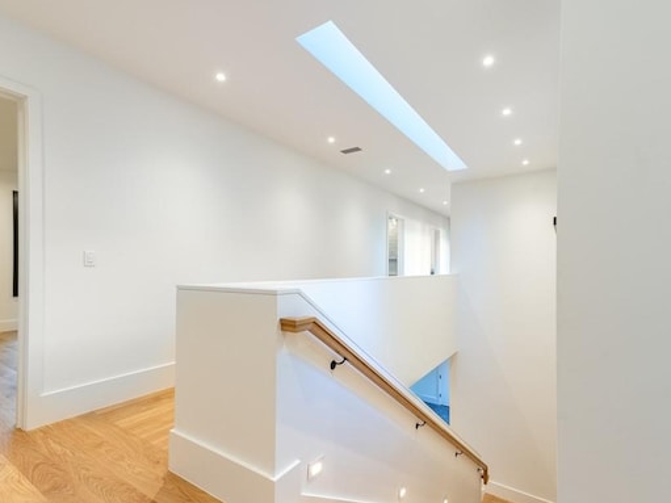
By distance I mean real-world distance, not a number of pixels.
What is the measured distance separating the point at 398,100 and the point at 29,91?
3.25 metres

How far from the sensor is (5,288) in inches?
211

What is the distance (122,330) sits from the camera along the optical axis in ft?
9.09

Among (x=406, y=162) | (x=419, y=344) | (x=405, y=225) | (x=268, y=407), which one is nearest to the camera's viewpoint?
(x=268, y=407)

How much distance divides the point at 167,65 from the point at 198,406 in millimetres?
2612

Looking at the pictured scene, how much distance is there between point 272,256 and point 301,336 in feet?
9.23

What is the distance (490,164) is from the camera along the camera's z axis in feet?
15.8

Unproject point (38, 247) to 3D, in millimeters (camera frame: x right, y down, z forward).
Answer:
(-2008, -24, 2315)

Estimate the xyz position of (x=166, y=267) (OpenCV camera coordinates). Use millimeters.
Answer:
(-1561, 150, 3114)

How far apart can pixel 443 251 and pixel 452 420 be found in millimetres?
6007

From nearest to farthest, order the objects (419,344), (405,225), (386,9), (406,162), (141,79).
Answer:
1. (386,9)
2. (141,79)
3. (419,344)
4. (406,162)
5. (405,225)

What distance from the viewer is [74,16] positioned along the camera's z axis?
7.41ft

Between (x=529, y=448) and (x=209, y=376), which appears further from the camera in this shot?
(x=529, y=448)

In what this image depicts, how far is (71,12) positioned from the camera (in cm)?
222

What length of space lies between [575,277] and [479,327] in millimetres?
5023

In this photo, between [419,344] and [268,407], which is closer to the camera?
[268,407]

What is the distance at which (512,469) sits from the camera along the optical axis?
5024mm

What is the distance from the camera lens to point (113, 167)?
2750 mm

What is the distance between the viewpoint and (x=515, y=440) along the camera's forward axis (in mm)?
5029

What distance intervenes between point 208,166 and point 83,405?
2321 mm

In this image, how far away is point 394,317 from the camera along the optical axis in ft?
11.6

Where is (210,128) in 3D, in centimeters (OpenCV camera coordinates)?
(-129, -128, 352)

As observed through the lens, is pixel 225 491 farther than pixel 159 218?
No
